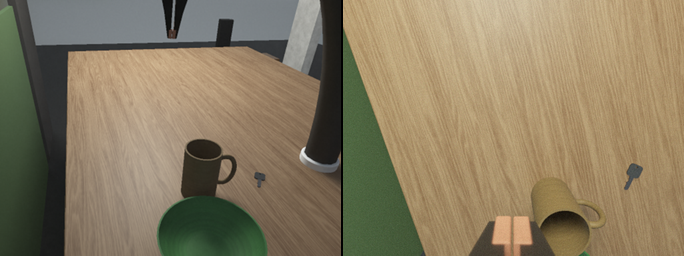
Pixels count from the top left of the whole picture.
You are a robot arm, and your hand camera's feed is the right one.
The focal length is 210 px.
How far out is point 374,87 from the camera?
0.368 metres

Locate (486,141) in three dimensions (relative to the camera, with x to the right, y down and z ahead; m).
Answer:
(-0.050, 0.024, 0.379)

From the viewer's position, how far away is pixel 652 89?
14.27 inches

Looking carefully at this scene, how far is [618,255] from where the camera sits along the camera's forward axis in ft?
1.333

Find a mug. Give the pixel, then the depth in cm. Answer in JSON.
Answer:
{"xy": [563, 224], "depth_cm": 35.4}

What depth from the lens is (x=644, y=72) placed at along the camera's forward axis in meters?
0.359

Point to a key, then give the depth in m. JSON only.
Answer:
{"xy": [633, 174], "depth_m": 0.380}

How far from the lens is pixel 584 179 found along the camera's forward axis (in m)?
0.386

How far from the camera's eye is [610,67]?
358mm

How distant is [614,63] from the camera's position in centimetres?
35.7

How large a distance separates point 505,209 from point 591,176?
174mm

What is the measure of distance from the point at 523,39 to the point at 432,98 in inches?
7.45

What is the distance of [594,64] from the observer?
1.174 feet

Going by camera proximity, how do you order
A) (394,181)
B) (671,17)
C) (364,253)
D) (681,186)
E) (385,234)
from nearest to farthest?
(671,17), (681,186), (364,253), (385,234), (394,181)

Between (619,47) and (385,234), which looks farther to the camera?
(385,234)

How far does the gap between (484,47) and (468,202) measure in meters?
0.285

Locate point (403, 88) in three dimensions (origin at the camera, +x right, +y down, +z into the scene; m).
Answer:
(-0.196, -0.070, 0.368)

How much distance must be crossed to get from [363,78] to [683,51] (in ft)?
1.831

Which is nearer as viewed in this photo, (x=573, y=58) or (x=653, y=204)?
(x=573, y=58)
